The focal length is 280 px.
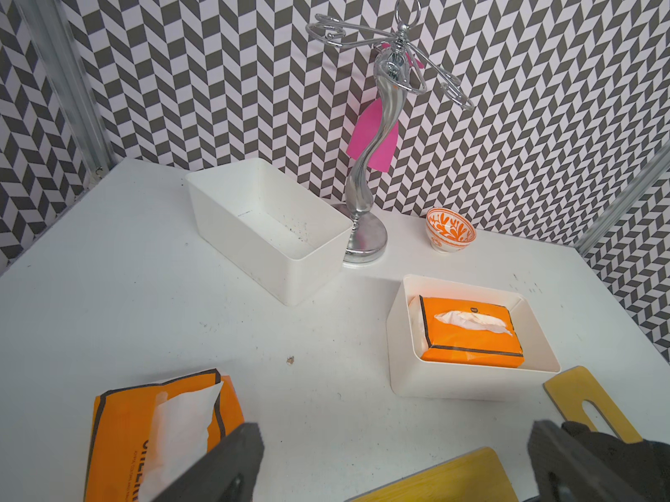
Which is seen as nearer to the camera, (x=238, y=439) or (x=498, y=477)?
(x=238, y=439)

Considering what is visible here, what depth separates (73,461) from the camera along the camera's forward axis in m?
0.284

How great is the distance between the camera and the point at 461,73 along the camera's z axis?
1.711 ft

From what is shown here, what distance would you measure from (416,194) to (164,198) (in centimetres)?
51.7

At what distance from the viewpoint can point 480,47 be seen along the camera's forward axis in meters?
0.496

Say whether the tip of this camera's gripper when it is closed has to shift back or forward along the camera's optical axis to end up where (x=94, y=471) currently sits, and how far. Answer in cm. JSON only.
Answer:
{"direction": "forward", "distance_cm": 12.3}

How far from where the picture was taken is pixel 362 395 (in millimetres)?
353

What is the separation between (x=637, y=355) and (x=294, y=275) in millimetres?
708

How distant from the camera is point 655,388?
42.2cm

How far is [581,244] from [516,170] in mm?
380

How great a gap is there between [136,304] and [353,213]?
34.8 centimetres

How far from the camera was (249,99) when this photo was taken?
1.868 feet

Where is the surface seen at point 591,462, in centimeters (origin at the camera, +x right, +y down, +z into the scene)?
(6.4, 5.0, 5.7)

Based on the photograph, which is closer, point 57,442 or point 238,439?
point 238,439

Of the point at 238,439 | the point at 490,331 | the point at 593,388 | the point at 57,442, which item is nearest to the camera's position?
the point at 238,439

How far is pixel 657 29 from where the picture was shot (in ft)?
1.486

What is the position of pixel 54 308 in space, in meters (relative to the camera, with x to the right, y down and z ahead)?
(-0.321, 0.066, 0.388)

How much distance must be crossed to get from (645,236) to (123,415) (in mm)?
1066

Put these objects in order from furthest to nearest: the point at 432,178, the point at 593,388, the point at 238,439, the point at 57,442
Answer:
the point at 432,178 > the point at 593,388 > the point at 57,442 > the point at 238,439

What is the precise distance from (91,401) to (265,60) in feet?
1.671

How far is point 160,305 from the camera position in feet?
1.347

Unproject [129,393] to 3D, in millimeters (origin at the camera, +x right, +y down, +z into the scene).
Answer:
(-163, 110, 253)

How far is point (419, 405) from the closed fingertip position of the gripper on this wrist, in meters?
0.313

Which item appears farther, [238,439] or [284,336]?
[284,336]

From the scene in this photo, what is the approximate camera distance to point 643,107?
53.2 cm

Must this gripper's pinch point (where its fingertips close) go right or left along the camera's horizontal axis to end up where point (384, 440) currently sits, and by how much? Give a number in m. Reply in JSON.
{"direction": "right", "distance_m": 0.043}

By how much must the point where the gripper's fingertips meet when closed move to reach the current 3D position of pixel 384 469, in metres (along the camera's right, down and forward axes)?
(0.039, 0.174, 0.206)
